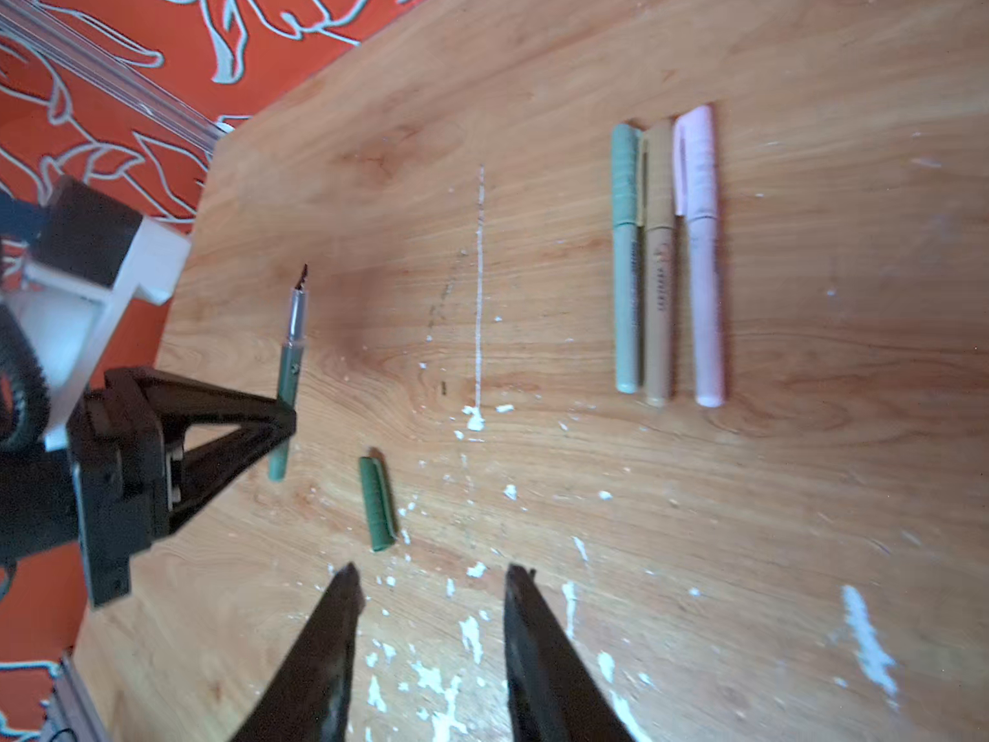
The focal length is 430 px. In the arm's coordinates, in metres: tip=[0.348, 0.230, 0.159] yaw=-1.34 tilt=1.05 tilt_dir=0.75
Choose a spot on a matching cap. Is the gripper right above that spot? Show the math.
Matching cap: pixel (377, 503)
Spot straight below the gripper: (632, 556)
Error right in the picture ≈ -0.151 m
Error up in the picture ≈ 0.025 m
Picture right, in the arm's axes = (cos(yaw), sin(yaw)) = (cos(-1.34), sin(-1.34)) = (0.229, -0.973)
Picture up, in the arm's axes = (-sin(yaw), cos(yaw)) = (0.973, 0.229)
Move = error right · picture right + error up · picture up = -0.151 · (0.229, -0.973) + 0.025 · (0.973, 0.229) = (-0.010, 0.153) m
Target = tip + move = (0.348, 0.230) + (-0.010, 0.153) = (0.338, 0.383) m
Length of the move = √((-0.010)² + 0.153²) = 0.153 m
Lined up (within 0.02 m)? 0.153 ≥ 0.02, so no
